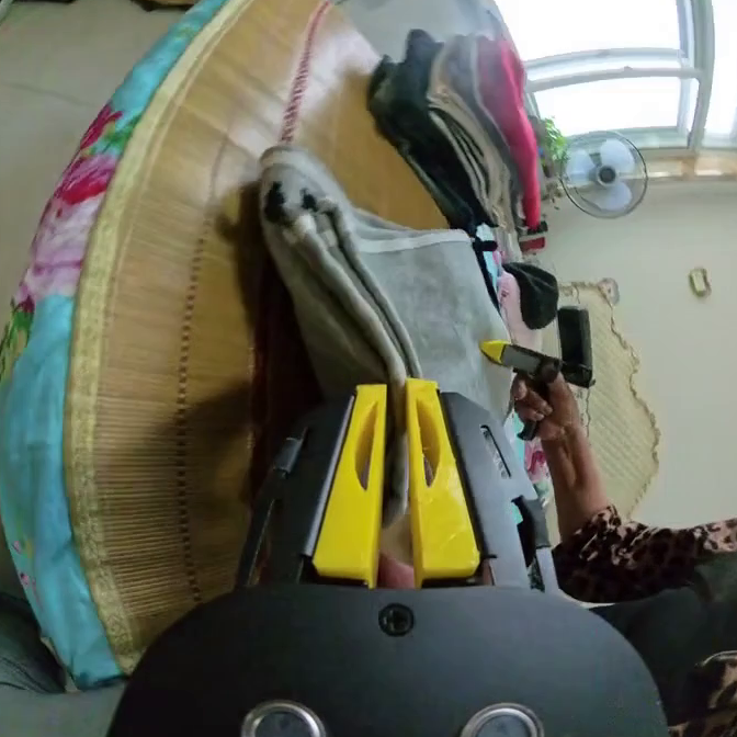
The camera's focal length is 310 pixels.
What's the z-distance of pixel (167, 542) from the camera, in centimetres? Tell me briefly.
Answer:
From where the picture was taken, pixel (167, 542) is about 15 centimetres away.
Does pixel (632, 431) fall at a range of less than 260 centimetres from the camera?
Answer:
yes
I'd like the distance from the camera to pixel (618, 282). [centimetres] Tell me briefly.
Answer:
Relative to the camera, pixel (618, 282) sits at a depth of 170 centimetres.
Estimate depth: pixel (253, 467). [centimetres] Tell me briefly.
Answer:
Pixel (253, 467) has a depth from the camera of 21 centimetres.
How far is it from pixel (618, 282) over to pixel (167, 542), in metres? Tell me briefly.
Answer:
Straight-line distance, pixel (618, 282) to pixel (167, 542): 2.55 metres.
